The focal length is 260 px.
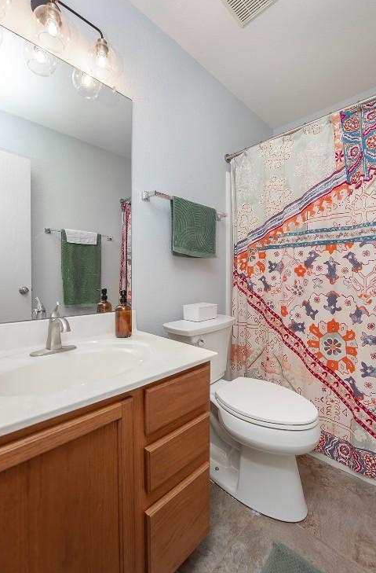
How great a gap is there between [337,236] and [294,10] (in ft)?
3.79

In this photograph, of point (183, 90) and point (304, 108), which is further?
point (304, 108)

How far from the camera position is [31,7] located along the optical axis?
0.97 meters

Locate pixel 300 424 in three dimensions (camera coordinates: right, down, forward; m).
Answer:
(0.45, 0.55, 1.04)

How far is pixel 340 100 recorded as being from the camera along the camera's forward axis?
6.36 ft

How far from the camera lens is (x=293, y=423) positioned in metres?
1.04

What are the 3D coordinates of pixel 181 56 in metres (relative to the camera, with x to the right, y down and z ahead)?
(-0.04, -1.35, 1.52)

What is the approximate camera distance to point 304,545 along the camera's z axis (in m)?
1.04

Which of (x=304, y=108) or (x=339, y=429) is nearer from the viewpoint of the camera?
(x=339, y=429)

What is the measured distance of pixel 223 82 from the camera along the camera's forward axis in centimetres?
179

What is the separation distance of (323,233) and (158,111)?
1.14 metres

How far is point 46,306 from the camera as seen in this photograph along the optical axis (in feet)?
3.42

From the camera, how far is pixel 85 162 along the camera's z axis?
3.77 ft

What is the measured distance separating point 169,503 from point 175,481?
0.18 feet

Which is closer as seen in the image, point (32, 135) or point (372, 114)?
point (32, 135)

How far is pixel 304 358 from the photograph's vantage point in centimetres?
156

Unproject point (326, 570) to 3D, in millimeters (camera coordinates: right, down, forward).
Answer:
(502, 1023, 945)

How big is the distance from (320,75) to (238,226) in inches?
43.9

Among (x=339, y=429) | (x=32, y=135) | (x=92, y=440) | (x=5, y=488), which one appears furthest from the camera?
(x=339, y=429)

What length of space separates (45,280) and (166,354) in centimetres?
57

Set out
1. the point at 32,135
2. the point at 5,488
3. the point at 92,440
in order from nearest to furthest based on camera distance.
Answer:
the point at 5,488
the point at 92,440
the point at 32,135

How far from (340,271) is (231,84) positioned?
1483 millimetres

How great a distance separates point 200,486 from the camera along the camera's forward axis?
35.3 inches
